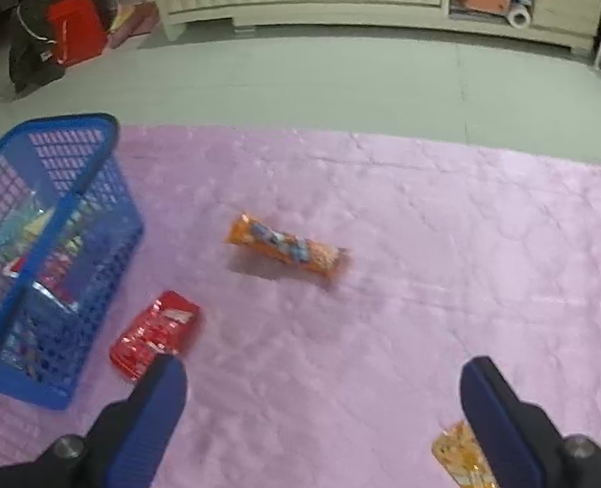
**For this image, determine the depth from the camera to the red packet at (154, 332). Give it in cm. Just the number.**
32.4

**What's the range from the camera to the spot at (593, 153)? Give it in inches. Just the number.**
37.7

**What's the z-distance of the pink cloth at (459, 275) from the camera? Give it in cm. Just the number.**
33.2

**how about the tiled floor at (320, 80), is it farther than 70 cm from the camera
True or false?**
True.

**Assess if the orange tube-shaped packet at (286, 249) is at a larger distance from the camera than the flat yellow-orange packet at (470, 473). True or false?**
True.

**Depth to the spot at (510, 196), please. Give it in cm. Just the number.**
37.1

